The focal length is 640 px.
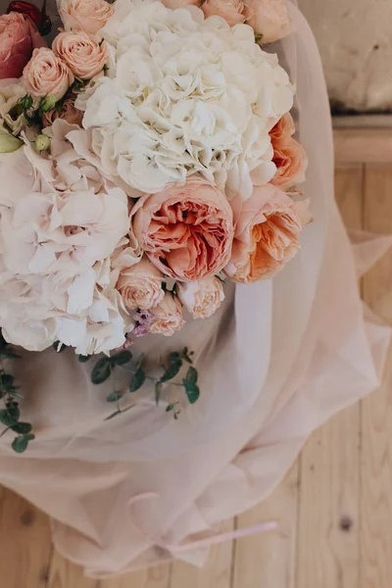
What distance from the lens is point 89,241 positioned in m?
0.49

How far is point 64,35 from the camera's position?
0.52 meters

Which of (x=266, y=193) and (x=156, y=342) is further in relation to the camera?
(x=156, y=342)

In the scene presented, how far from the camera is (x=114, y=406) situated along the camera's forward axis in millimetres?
881

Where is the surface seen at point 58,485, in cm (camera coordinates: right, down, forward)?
(-21, 30, 100)

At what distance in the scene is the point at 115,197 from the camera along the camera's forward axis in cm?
50

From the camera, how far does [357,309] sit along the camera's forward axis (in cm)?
119

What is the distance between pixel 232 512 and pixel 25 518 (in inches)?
14.3

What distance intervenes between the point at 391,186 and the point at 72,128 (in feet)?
3.29

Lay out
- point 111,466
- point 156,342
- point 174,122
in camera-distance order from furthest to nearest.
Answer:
1. point 111,466
2. point 156,342
3. point 174,122

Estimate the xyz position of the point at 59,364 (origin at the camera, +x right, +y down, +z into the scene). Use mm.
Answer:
(-180, 92, 848)

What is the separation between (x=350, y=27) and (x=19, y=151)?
732 mm

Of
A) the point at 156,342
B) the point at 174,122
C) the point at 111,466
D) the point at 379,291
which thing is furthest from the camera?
the point at 379,291

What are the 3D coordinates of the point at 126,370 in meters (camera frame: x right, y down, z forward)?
(-0.09, 0.10, 0.86)

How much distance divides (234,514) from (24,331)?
2.25 ft

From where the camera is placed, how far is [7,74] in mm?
554

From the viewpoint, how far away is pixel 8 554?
111 centimetres

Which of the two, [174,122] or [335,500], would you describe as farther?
[335,500]

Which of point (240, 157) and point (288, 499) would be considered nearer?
point (240, 157)

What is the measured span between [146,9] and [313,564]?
921 mm

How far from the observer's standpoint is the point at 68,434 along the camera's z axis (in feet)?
2.94

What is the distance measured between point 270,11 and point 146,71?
0.16 meters

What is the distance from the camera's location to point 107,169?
1.64ft
